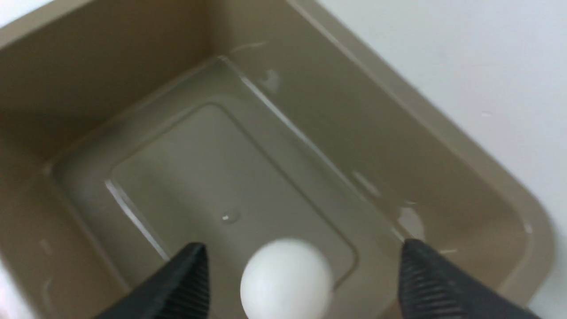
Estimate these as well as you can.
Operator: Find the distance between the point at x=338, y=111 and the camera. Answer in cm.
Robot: ~26.7 centimeters
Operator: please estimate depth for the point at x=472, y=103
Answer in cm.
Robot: ~21.9 centimeters
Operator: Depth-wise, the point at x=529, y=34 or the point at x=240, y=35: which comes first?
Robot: the point at x=529, y=34
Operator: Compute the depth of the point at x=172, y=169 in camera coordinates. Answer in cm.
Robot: ~29.5 centimeters
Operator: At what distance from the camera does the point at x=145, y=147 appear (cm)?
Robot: ~30.0 centimeters
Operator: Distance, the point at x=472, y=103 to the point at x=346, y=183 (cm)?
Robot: ~10.9 centimeters
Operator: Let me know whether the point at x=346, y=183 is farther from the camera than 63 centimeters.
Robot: nope
